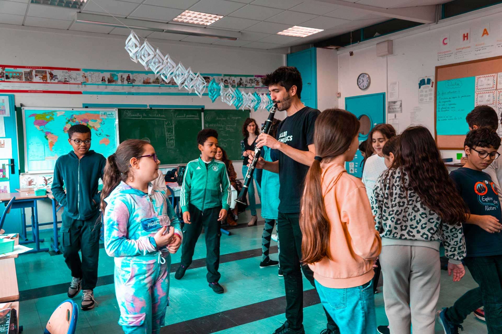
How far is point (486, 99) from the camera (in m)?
4.60
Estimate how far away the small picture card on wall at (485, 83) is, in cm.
459.0
